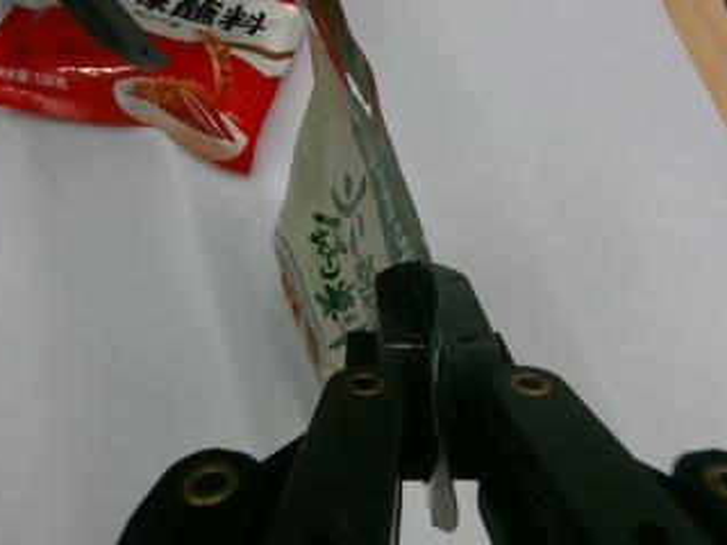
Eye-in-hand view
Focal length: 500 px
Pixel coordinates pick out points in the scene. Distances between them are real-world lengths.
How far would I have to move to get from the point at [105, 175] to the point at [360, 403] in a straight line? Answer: 25.0 cm
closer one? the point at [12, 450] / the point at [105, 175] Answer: The point at [12, 450]
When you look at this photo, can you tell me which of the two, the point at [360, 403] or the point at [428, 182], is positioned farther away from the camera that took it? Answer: The point at [428, 182]
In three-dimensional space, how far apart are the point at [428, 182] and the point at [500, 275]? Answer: 6.9 cm
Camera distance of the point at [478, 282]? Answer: 28.0 cm
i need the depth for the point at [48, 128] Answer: 26.7 cm
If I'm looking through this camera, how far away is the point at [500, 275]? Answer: 28.3 cm
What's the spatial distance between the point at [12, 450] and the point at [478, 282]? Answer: 24.2 cm
